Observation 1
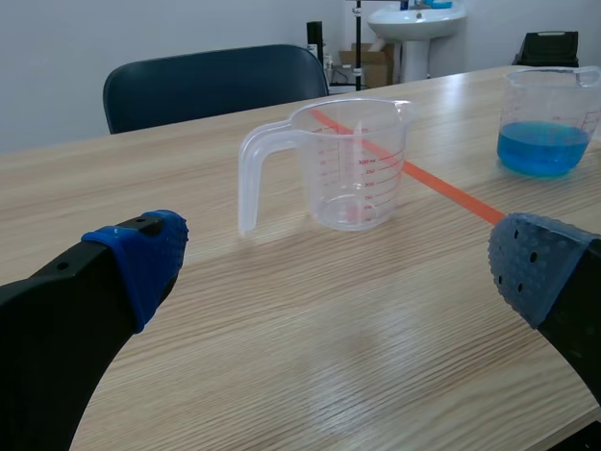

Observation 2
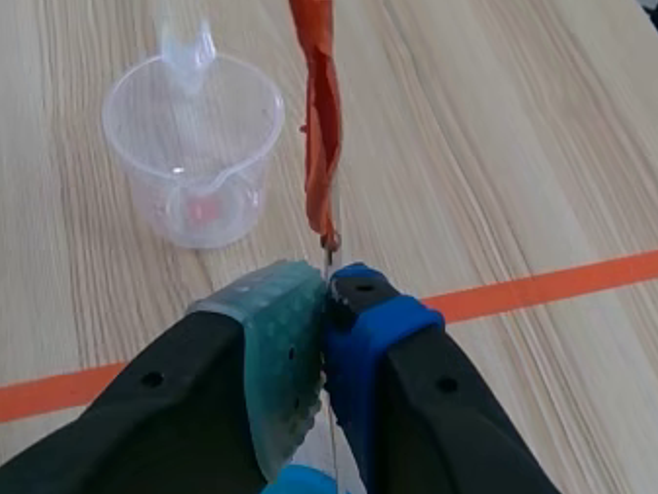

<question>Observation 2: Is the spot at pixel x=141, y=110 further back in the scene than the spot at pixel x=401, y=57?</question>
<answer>No.</answer>
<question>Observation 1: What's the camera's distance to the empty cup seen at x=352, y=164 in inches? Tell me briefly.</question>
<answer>Close to 10.5 inches.</answer>
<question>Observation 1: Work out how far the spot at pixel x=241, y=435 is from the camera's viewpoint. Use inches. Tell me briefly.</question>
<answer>6.6 inches or so.</answer>
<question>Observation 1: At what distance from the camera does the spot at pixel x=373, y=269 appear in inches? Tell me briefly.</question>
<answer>The spot at pixel x=373, y=269 sits about 10.4 inches away.</answer>
